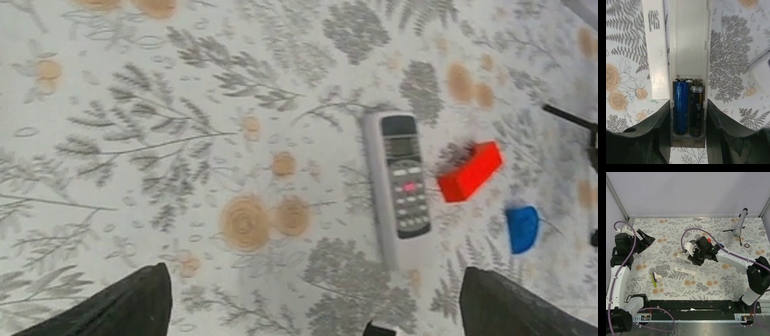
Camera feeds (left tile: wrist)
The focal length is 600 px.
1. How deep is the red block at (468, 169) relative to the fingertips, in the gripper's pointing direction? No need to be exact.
30 cm more.
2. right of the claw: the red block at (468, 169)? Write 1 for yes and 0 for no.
1
